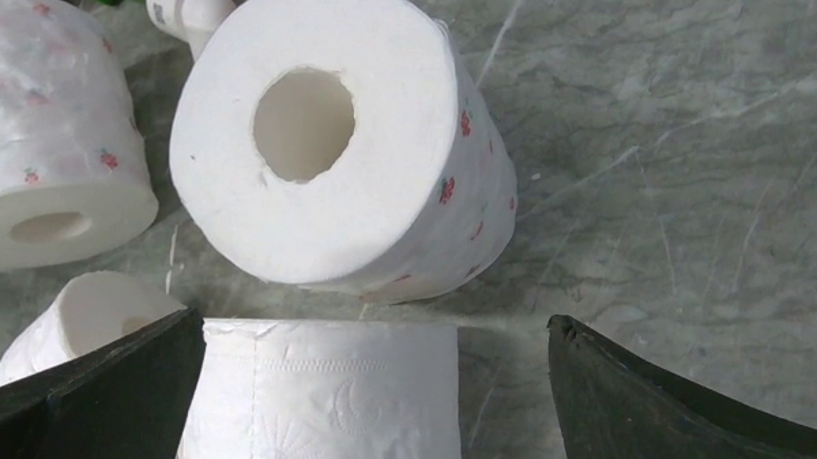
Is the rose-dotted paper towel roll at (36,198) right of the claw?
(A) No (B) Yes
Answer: A
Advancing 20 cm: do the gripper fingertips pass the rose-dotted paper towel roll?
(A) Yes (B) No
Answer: A
